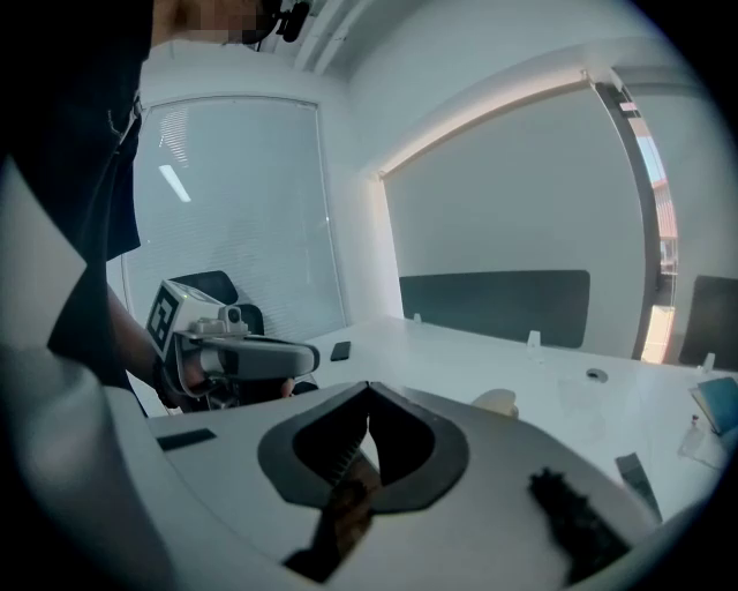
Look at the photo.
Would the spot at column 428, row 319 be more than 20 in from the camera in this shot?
Yes.
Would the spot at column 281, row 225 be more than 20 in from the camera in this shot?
Yes.
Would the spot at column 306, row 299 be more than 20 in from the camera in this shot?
Yes.
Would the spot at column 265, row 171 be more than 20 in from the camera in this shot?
Yes.
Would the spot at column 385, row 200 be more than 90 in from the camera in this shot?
No.
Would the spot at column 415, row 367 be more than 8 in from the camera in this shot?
Yes.
